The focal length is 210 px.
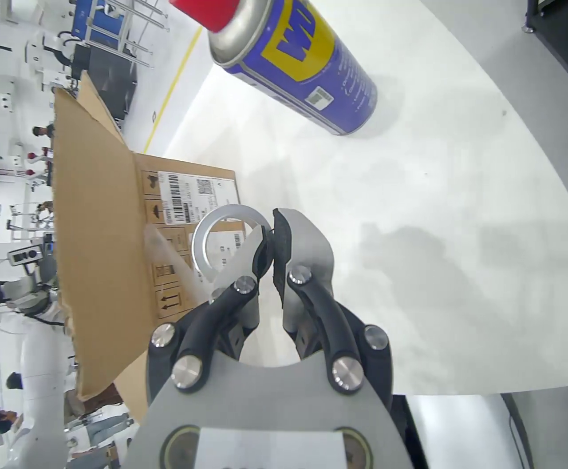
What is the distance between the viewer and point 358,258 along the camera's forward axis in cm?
23.4

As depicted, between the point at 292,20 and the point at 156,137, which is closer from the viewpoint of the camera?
the point at 292,20

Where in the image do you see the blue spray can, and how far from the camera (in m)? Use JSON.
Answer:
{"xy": [305, 70], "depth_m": 0.142}

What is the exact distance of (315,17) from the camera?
125 millimetres

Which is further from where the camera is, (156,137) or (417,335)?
(156,137)

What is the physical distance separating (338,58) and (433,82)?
0.10m

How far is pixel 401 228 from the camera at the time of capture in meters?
0.20

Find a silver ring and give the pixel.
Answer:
[199, 245]

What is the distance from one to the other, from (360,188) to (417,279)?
4.20 inches

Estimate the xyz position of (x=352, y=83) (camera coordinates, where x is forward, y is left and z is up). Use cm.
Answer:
(17.2, -6.5, 12.0)

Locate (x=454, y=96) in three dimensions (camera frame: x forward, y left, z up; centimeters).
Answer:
(16.4, -15.2, 10.9)

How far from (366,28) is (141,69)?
4352mm

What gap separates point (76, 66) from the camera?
2.80 meters

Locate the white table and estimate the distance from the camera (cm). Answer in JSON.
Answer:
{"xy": [444, 200], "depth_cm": 17.6}

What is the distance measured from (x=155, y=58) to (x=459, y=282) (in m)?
3.98

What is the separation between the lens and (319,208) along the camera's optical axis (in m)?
0.27

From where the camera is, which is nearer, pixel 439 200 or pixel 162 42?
pixel 439 200

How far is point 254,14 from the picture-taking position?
10.6 centimetres

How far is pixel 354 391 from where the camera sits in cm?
5.2

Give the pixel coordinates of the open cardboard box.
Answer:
(101, 213)

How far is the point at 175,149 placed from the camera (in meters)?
0.57
